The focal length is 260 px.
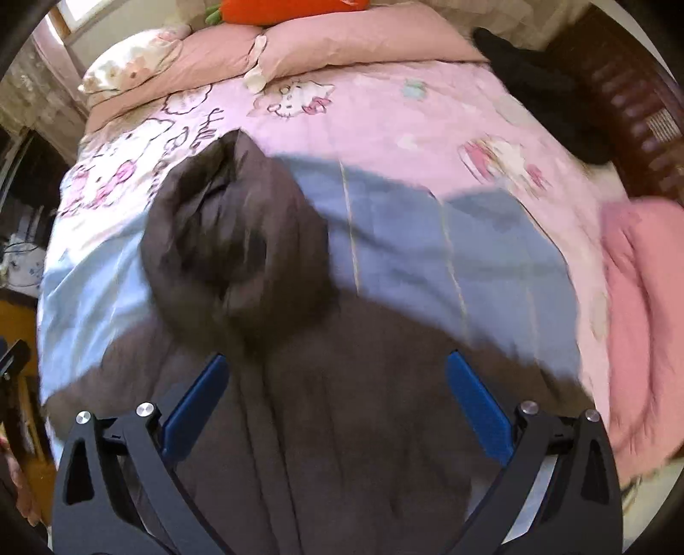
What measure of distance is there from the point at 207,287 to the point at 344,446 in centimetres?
28.1

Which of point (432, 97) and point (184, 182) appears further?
point (432, 97)

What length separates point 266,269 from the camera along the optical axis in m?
0.31

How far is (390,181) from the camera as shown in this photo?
0.43 m

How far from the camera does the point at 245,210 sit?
1.072 feet

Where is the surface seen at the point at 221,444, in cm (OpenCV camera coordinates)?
(-17.7, 25.0, 31.2)

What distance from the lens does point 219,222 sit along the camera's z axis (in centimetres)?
32.8

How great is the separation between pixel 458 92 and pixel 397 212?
44.4 centimetres

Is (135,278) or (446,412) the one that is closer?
(446,412)

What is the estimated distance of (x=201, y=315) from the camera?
1.037 feet

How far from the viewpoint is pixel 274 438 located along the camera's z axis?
0.32m

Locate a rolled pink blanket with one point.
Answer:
(641, 299)

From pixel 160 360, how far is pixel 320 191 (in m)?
0.39

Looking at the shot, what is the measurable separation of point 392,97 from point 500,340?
0.56 m

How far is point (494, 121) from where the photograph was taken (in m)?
0.48

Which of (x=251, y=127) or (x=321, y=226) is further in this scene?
(x=251, y=127)

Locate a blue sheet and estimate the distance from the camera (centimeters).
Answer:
(427, 239), 40.6 centimeters

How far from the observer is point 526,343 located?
1.196 feet

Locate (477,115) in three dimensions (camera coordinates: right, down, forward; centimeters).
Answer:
(34.0, -39.9, 48.6)

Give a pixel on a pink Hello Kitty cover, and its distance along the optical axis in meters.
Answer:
(385, 120), 0.477 meters
